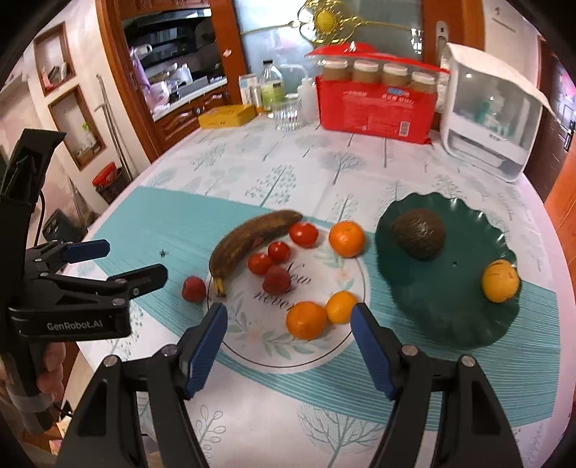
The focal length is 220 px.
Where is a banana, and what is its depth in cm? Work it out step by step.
Pixel: (259, 229)
Opposite edges: (213, 278), (280, 210)
Size in the image = sqrt((280 - 213)^2 + (278 - 210)^2) = 95 px
True size: about 12.4 cm
Depth = focal length * true size / size in the image = 220 * 12.4 / 95 = 28.7 cm
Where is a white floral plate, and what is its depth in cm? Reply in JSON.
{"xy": [259, 340], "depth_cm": 22.0}
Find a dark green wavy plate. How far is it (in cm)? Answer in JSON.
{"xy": [439, 291], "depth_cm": 21.4}
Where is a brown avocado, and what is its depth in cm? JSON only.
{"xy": [418, 231], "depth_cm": 21.9}
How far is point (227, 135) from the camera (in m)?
0.563
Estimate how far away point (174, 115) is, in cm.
119.1
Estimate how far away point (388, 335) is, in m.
0.084
